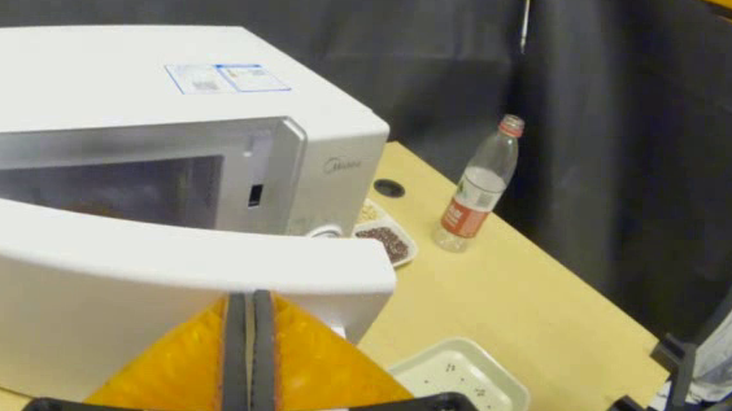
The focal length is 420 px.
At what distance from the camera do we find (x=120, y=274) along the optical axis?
120 millimetres

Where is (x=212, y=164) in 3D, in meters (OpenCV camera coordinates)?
(-0.114, -0.033, 0.293)

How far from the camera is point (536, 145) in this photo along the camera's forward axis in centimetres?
98.5

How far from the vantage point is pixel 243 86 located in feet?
0.960

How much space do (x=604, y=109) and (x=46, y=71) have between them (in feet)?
3.389

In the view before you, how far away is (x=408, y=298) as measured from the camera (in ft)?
1.754

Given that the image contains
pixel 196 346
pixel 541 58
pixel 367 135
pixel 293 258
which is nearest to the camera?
pixel 196 346

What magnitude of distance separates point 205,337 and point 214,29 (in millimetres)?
445

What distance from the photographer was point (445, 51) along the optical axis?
34.20 inches

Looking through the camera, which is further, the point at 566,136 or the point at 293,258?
the point at 566,136

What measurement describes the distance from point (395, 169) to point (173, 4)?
1.726 feet

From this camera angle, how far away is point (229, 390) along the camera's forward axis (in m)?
0.091

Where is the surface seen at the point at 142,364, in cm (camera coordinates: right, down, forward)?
(-5.5, 5.4, 9.5)

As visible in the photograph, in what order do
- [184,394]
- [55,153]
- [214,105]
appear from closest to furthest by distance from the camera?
[184,394] < [55,153] < [214,105]

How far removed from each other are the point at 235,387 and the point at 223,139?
20.3cm

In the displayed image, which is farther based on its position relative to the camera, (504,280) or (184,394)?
(504,280)

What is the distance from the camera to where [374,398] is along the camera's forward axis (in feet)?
0.310

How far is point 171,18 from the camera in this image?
1.619 feet

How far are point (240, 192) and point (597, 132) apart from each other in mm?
885

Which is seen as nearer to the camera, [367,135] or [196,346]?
[196,346]

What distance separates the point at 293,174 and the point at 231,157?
45 millimetres

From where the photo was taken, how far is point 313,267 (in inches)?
6.00

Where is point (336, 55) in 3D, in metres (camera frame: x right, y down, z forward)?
(-0.046, -0.312, 0.718)
